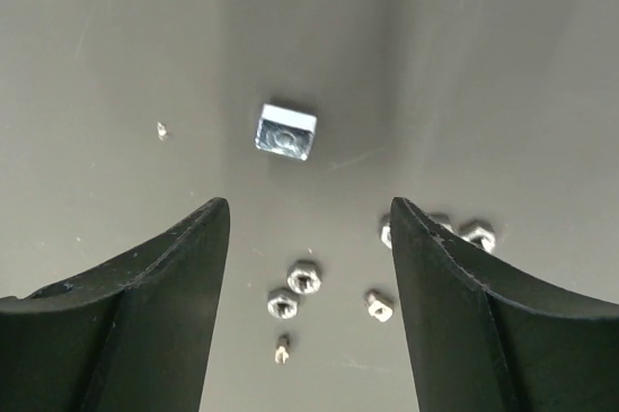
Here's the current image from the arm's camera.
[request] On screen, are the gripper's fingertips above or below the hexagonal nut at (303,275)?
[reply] above
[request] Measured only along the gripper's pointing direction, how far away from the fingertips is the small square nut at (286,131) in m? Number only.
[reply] 0.027
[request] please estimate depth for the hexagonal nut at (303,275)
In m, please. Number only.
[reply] 0.191
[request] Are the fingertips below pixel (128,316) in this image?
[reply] no
